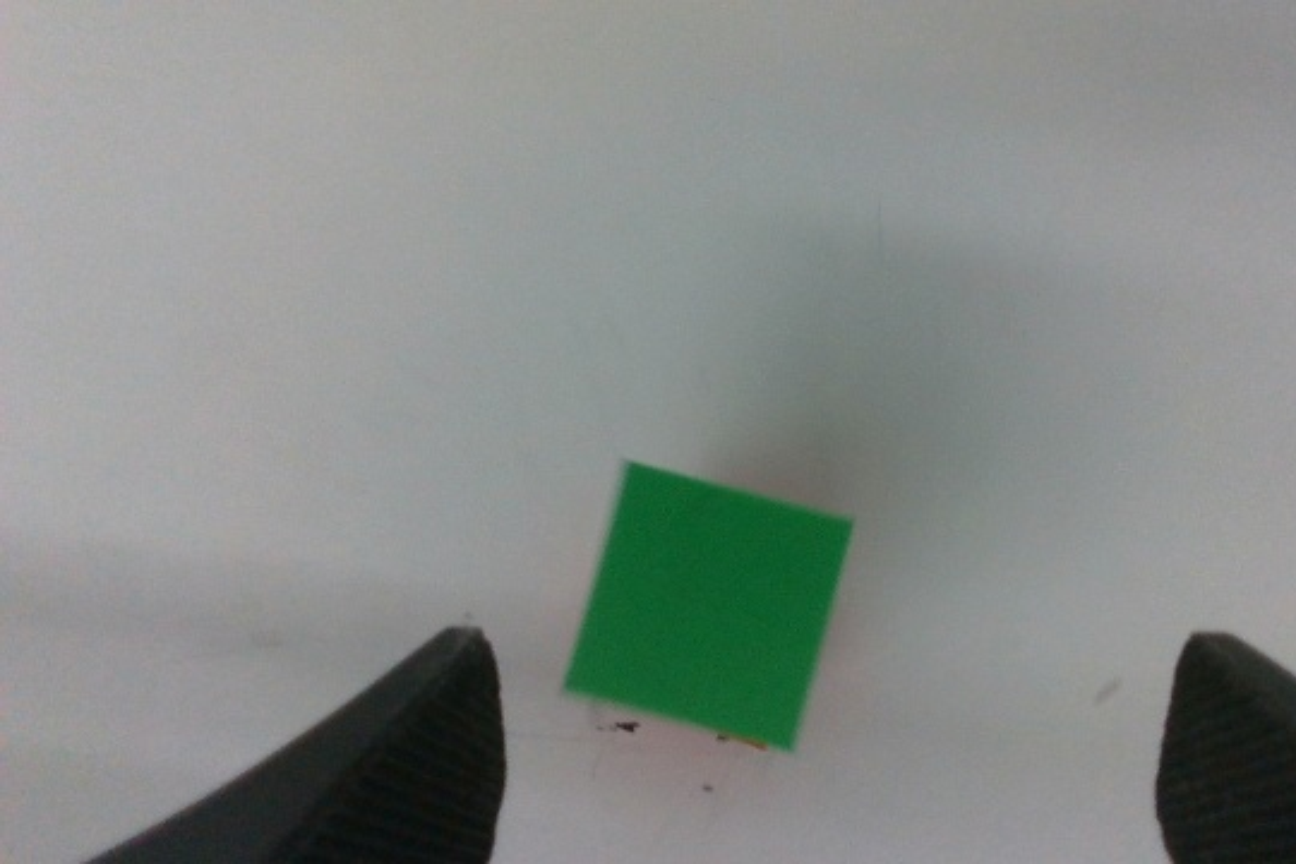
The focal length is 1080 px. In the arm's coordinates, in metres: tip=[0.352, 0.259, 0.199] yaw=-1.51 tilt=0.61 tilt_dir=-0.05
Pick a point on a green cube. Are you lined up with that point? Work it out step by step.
Green cube: at (714, 603)
Where the gripper would land if it went straight down: (766, 724)
Gap right in the picture ~ -0.010 m
Gap up in the picture ~ 0.022 m
Picture right, in the arm's axes = (cos(yaw), sin(yaw)) = (cos(-1.51), sin(-1.51)) = (0.061, -0.998)
Picture up, in the arm's axes = (-sin(yaw), cos(yaw)) = (0.998, 0.061)
Move = gap right * picture right + gap up * picture up = -0.010 * (0.061, -0.998) + 0.022 * (0.998, 0.061) = (0.021, 0.011) m
Target = tip + move = (0.352, 0.259) + (0.021, 0.011) = (0.373, 0.270) m
Distance to move = sqrt(0.021**2 + 0.011**2) = 0.024 m
Lined up (within 0.02 m)? 0.024 >= 0.02, so no
